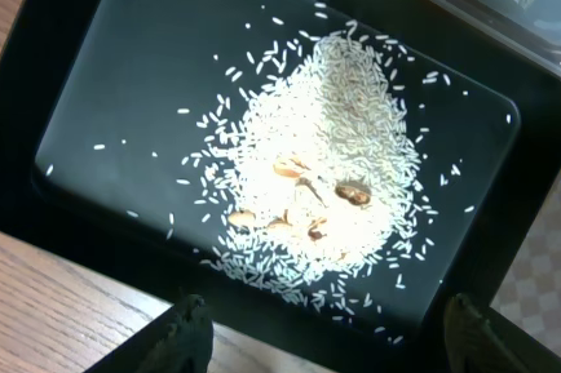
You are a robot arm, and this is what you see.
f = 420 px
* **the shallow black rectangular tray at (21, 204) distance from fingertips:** 21 cm
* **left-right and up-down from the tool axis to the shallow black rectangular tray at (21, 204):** left: 16 cm and down: 4 cm
